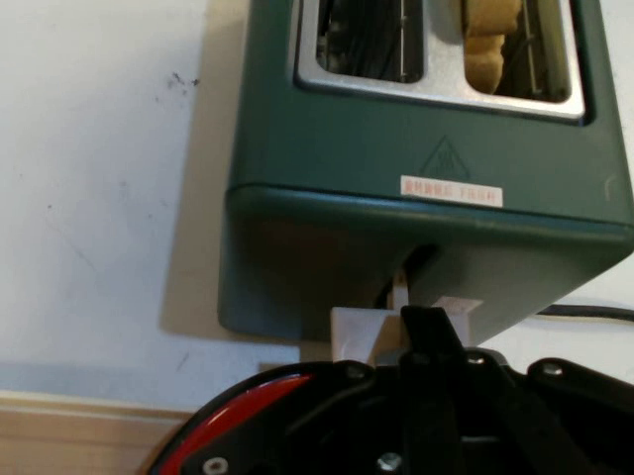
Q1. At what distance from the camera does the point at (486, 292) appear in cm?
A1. 21.5 centimetres

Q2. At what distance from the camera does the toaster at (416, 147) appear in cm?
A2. 17.5 centimetres

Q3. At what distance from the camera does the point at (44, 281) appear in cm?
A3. 30.1 centimetres

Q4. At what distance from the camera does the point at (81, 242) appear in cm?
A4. 31.1 centimetres

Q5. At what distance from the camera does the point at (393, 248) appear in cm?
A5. 18.1 centimetres

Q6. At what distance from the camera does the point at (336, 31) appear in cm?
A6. 29.5 centimetres

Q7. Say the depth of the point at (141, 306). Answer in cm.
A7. 30.3 centimetres

